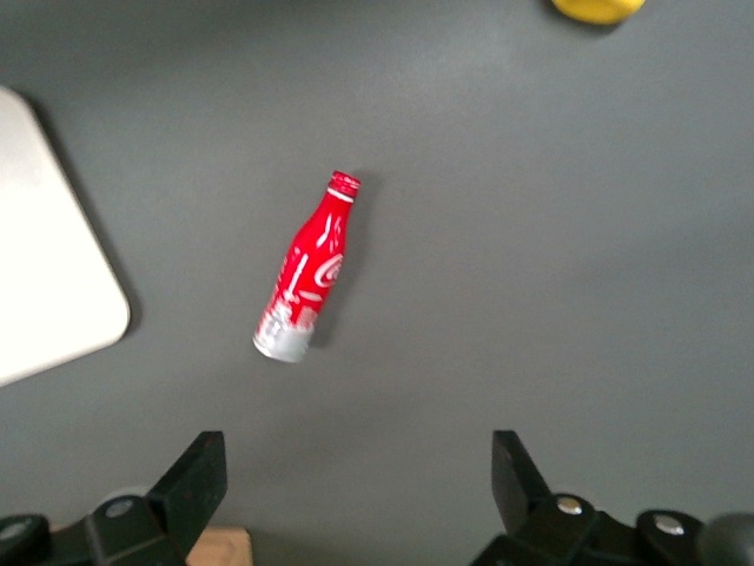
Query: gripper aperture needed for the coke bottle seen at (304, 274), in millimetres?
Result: 51 mm.
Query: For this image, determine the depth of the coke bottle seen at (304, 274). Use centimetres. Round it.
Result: 41 cm.
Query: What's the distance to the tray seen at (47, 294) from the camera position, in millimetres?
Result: 464 mm.
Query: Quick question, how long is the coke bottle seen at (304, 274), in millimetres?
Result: 186 mm.
